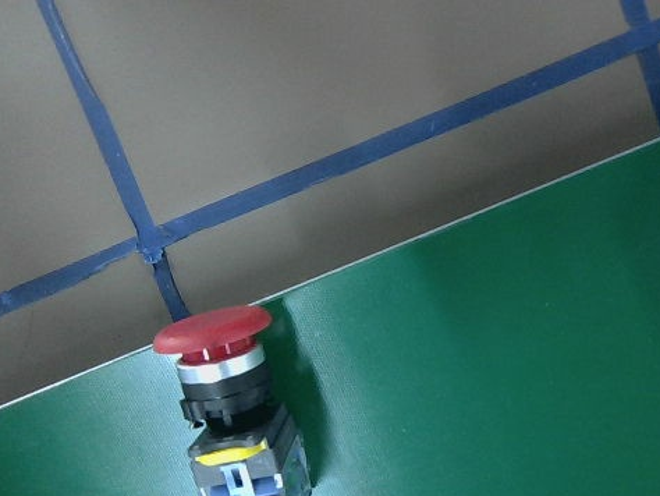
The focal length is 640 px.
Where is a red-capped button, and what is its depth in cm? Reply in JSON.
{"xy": [215, 335], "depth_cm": 21.5}
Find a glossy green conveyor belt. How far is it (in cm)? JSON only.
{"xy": [614, 354], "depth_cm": 23.4}
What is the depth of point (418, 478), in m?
0.244
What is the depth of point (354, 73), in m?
0.288
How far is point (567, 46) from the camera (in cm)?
28.2
